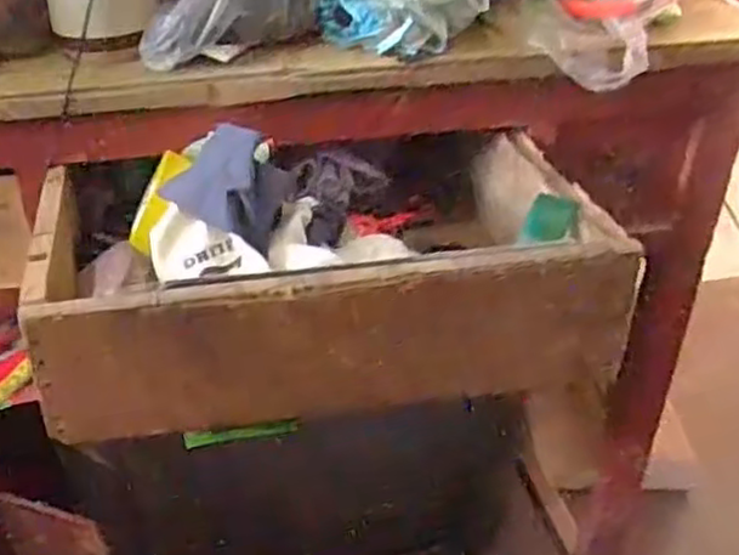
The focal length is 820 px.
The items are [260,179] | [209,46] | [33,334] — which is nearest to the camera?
[33,334]

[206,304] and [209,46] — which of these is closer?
[206,304]

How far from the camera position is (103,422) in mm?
558

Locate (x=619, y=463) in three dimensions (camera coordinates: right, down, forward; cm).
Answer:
(28.4, 21.7, 99.6)

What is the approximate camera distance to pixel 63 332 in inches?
20.09

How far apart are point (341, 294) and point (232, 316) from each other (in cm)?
7.3

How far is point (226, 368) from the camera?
1.835 feet

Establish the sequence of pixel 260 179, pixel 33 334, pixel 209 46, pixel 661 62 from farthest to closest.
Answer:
pixel 661 62 > pixel 209 46 > pixel 260 179 > pixel 33 334

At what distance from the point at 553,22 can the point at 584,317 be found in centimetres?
27.7

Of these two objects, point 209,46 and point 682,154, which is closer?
point 209,46

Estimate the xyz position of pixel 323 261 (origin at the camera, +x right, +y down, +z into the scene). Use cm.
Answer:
(-3.4, -1.1, 56.7)

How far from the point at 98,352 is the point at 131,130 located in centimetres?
22.6

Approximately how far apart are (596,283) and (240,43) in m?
0.334

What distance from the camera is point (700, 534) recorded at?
1219 millimetres

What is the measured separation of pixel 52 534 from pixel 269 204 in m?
0.530

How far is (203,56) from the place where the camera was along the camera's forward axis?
66.2 cm

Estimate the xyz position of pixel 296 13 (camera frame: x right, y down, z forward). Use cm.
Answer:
(-6.3, -21.9, 69.3)

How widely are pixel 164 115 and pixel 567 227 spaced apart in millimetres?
331

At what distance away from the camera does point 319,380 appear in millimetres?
580

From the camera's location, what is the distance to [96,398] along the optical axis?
547mm

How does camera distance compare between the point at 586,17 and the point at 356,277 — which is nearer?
the point at 356,277

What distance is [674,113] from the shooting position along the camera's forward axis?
2.509 feet

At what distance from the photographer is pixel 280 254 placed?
0.566 meters
